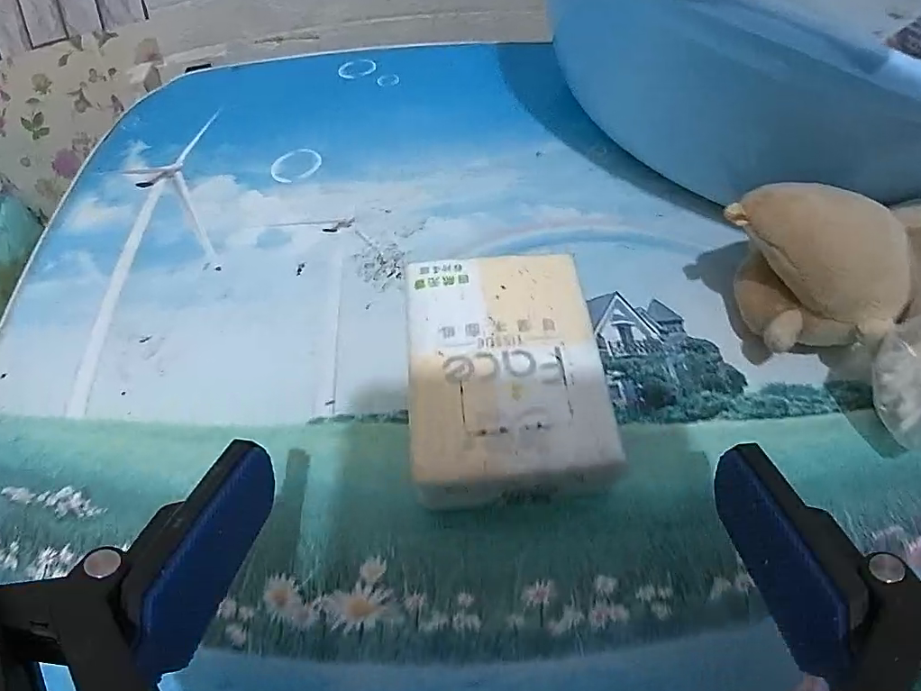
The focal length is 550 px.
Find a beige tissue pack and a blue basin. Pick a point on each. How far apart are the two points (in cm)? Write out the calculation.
Beige tissue pack: pixel (506, 381), depth ≈ 12.6 cm
Blue basin: pixel (741, 84), depth ≈ 14.0 cm
Difference in the image plane ≈ 10.5 cm
Depth difference = 14.0 - 12.6 = 1.4 cm
Total distance = sqrt(difference in the image plane^2 + depth difference^2) = sqrt(10.5^2 + 1.4^2) = 10.6 cm
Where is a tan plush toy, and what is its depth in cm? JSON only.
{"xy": [822, 264], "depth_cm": 12.8}
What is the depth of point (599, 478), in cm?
12.0
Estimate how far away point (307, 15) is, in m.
0.64
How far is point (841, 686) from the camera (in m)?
0.04
